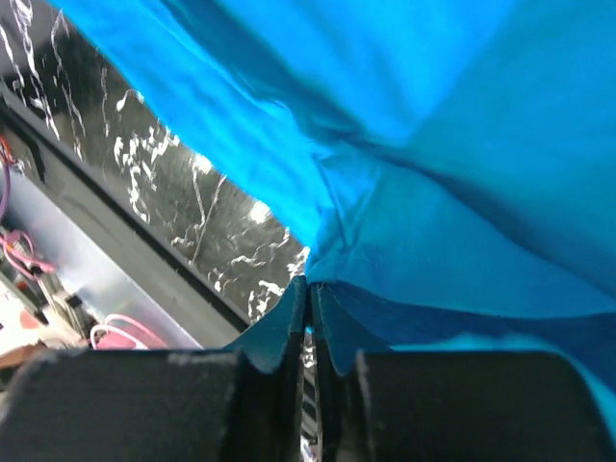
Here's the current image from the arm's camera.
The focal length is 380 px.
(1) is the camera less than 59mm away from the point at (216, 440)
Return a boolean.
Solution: True
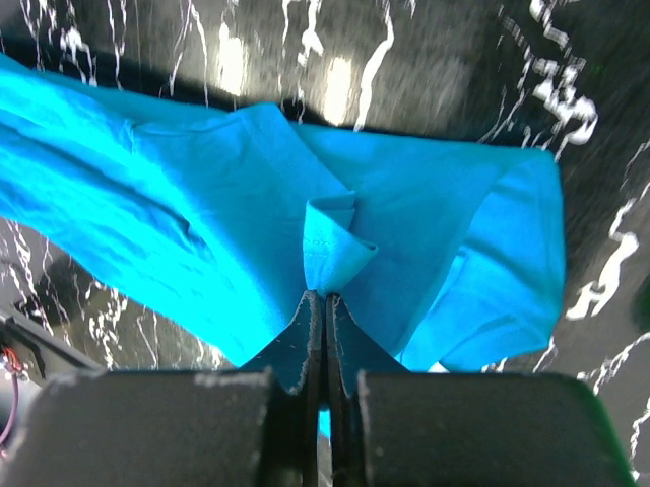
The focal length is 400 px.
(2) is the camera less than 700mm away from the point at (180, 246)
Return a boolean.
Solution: True
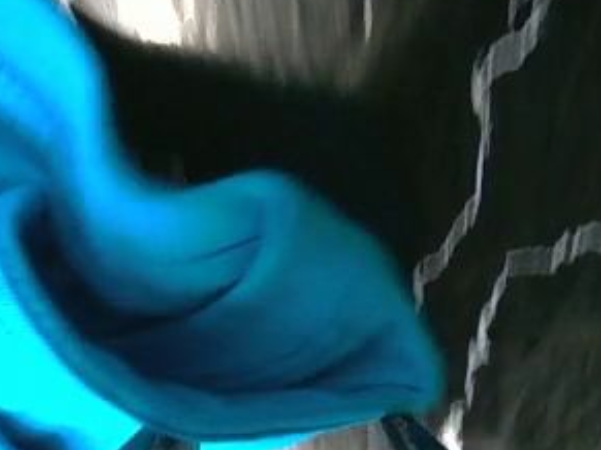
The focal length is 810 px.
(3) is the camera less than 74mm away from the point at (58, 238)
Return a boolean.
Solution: False
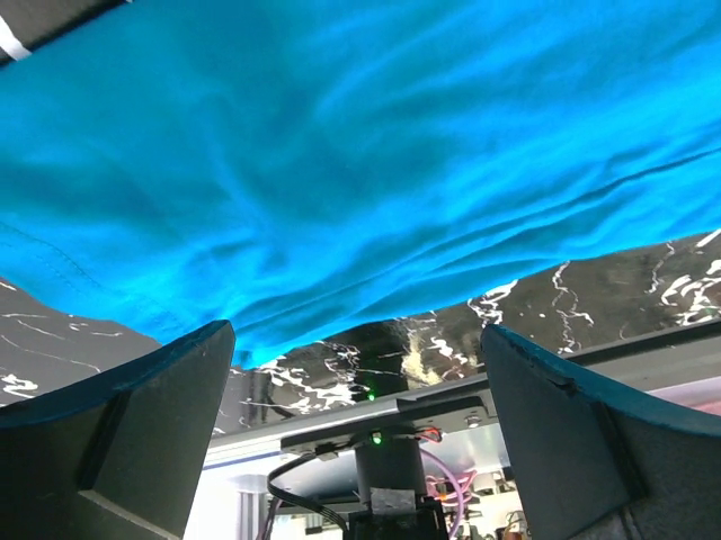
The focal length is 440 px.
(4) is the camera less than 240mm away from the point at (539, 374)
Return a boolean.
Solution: True
